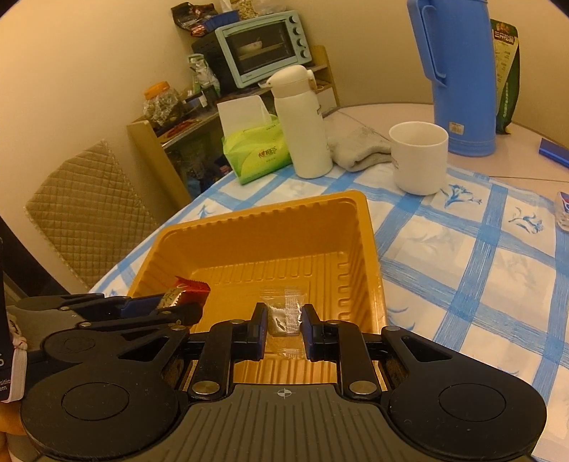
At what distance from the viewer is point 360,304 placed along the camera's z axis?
220 millimetres

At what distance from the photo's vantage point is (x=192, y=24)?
921 mm

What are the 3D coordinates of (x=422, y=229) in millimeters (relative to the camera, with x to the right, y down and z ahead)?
(170, -3, 299)

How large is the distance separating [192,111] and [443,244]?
3.264 ft

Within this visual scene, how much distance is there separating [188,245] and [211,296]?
3.03 inches

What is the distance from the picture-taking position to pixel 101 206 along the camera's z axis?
0.870 meters

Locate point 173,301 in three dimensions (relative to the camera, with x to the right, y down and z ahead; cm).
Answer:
(-9.1, 5.7, 20.0)

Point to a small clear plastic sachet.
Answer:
(285, 315)

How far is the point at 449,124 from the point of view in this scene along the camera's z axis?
37.7 cm

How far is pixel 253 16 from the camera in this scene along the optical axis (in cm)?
89.5

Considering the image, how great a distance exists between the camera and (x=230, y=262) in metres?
0.351

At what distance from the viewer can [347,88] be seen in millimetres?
1167

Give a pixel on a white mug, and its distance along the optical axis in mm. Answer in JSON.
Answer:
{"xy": [419, 161], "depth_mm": 302}

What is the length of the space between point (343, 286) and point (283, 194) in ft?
0.704

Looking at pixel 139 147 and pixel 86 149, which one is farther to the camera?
pixel 139 147

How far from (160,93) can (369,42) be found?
2.956ft

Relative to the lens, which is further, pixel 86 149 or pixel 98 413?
pixel 86 149

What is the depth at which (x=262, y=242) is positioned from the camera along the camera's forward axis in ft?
1.069

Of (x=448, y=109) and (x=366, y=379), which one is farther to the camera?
(x=448, y=109)
